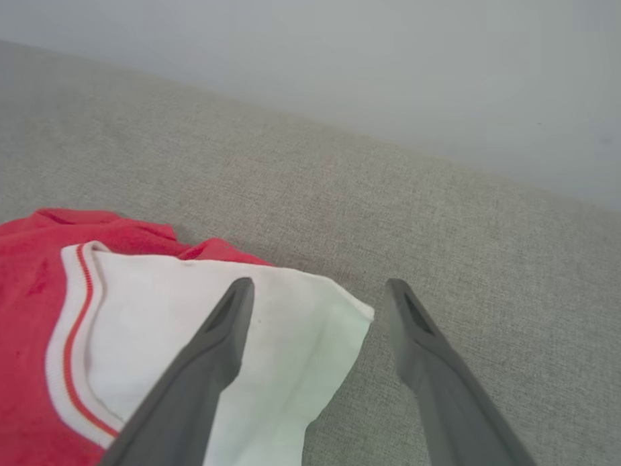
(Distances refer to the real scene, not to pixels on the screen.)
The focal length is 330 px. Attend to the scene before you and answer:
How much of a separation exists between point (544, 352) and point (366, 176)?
0.16 meters

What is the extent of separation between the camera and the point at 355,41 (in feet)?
1.13

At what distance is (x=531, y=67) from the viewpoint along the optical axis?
0.31 metres

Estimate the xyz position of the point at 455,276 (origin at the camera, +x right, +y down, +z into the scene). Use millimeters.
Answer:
(91, 28, 209)

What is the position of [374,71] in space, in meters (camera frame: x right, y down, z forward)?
(0.072, -0.179, 0.366)

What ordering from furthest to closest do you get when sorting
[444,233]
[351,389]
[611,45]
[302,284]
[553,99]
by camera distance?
[553,99] → [611,45] → [444,233] → [351,389] → [302,284]

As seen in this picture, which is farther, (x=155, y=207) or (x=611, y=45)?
(x=611, y=45)

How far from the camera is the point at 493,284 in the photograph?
0.681ft

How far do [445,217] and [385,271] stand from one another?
0.07 meters

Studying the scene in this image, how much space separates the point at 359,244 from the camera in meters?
0.22

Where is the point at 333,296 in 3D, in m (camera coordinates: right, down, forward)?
(0.010, 0.026, 0.136)

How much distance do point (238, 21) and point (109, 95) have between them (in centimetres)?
16.8

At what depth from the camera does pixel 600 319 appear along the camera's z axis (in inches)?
7.85

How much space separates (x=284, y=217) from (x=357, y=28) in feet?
0.76

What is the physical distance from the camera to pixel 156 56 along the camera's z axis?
45.8cm

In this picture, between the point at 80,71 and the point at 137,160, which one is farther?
the point at 80,71

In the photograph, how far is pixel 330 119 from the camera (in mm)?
445

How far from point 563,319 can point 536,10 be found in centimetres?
25.1

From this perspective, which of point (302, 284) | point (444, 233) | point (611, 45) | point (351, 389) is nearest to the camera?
point (302, 284)

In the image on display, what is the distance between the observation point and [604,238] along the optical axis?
9.21 inches

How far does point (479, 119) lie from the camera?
371mm

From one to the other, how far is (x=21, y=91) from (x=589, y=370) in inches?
19.40

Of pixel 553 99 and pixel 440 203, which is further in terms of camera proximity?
pixel 553 99
